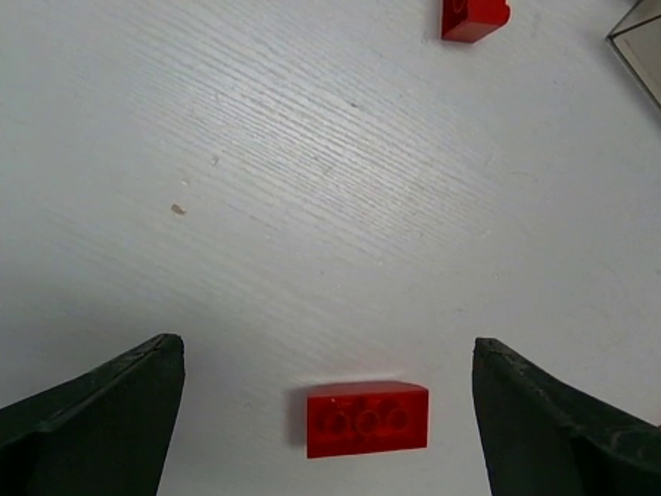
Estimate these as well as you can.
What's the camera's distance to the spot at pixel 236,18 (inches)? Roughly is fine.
Around 11 inches.
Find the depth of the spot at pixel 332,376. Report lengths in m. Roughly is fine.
Around 0.30 metres.
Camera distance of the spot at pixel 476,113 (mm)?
Around 311 millimetres.
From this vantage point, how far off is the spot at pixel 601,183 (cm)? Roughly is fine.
Around 33 centimetres.
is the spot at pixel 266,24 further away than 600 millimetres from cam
No.
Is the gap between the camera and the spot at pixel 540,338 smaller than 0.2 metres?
No.
